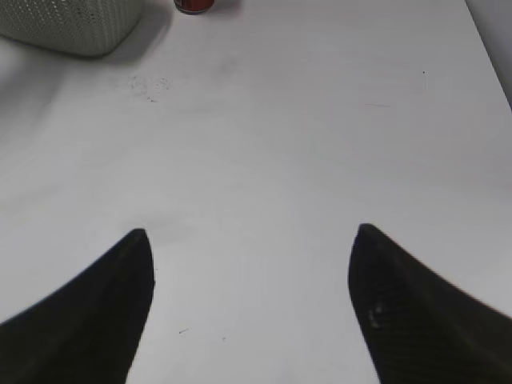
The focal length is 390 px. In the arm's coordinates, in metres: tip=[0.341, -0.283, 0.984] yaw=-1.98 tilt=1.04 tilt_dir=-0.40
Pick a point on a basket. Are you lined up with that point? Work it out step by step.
Basket: pixel (90, 28)
Where the gripper would land, going straight down: (252, 372)
Error right in the picture: about -0.170 m
Error up in the picture: about 0.323 m
Picture right, in the arm's axes = (cos(yaw), sin(yaw)) = (cos(-1.98), sin(-1.98)) = (-0.398, -0.917)
Picture up, in the arm's axes = (-sin(yaw), cos(yaw)) = (0.917, -0.398)
Move = error right * picture right + error up * picture up = -0.170 * (-0.398, -0.917) + 0.323 * (0.917, -0.398) = (0.364, 0.027) m
Goal = tip + move = (0.341, -0.283) + (0.364, 0.027) = (0.705, -0.256) m
Distance to move = sqrt(0.364^2 + 0.027^2) = 0.365 m
Lined up (within 0.02 m)? 0.365 >= 0.02, so no
